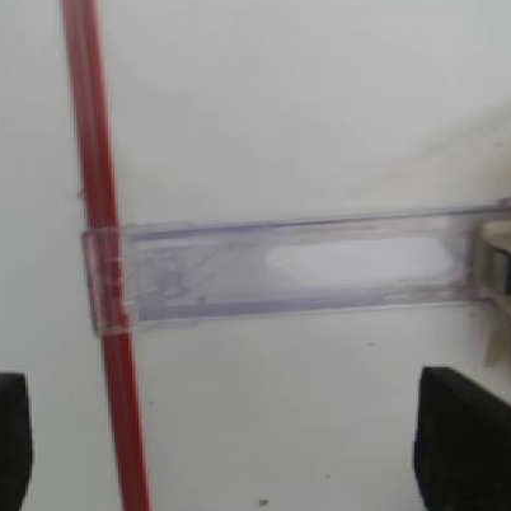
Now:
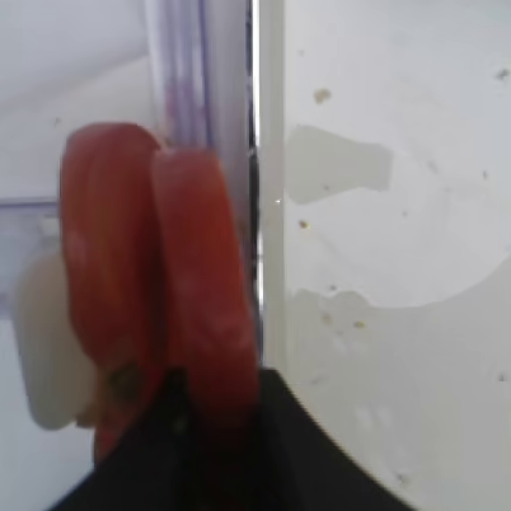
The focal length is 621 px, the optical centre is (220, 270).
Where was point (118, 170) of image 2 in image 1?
out of view
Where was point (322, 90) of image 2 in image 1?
out of view
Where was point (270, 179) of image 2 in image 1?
out of view
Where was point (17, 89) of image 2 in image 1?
[471, 120]
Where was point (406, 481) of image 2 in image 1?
out of view
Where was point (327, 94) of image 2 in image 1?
out of view
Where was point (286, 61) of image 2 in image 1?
out of view
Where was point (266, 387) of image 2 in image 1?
on the gripper
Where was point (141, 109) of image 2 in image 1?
out of view
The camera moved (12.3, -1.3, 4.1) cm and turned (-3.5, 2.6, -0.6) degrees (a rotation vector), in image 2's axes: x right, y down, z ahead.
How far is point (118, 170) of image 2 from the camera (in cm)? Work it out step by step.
Same point in image 1: out of view, so can't triangulate
Depth ~ 11.6 cm
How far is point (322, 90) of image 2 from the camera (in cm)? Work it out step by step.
Same point in image 1: out of view, so can't triangulate
Depth ~ 15.7 cm
